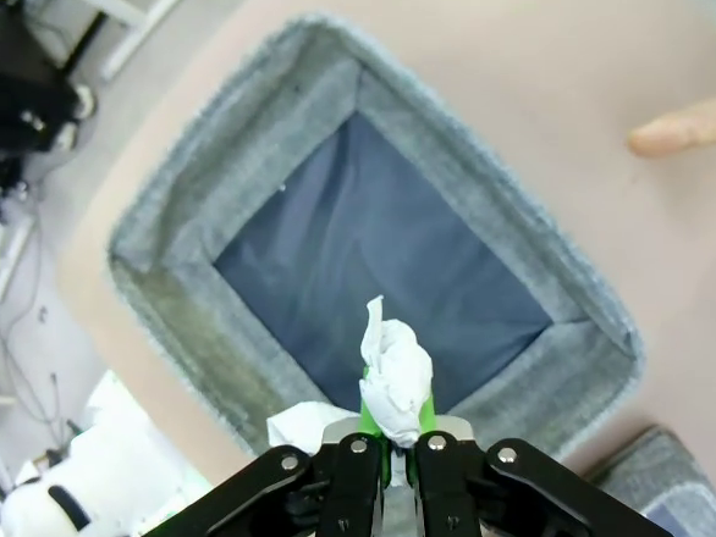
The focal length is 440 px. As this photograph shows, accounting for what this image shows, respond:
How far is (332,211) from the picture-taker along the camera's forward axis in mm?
318

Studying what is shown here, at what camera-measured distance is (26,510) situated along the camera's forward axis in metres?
0.309

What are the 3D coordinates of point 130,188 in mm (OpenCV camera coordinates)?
(-201, -72, 357)

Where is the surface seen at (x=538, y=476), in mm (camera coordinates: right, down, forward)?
(40, 46, 87)

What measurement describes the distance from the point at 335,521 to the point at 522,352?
243 millimetres

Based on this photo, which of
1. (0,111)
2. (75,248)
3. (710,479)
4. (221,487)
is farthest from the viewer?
(0,111)

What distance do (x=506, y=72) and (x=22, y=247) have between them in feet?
6.362

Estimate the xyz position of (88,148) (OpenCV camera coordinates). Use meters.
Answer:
(-0.975, -0.442, 1.384)

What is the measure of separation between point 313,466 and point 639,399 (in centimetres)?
29.1

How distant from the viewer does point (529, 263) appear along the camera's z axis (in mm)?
282

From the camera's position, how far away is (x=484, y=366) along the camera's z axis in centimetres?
30.1

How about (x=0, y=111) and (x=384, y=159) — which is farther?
(x=0, y=111)

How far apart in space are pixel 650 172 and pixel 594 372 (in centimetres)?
15.1

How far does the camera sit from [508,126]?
0.292m

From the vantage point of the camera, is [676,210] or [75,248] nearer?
[676,210]

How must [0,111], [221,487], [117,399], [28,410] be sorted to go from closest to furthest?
1. [221,487]
2. [117,399]
3. [0,111]
4. [28,410]

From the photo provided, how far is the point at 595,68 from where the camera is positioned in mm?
274

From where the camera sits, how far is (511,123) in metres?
0.291

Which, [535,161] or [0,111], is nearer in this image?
[535,161]

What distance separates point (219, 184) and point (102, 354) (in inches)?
8.38

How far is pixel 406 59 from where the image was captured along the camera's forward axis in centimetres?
30.3

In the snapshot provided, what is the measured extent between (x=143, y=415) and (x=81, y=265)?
0.832 ft

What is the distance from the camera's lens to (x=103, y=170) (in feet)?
4.505
